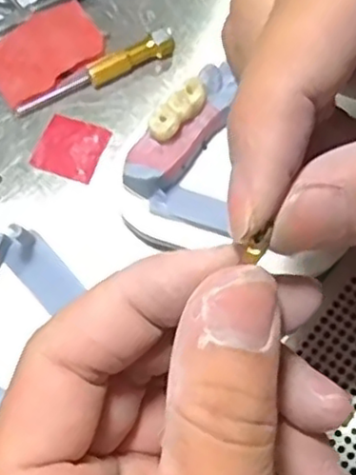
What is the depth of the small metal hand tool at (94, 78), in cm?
24.5
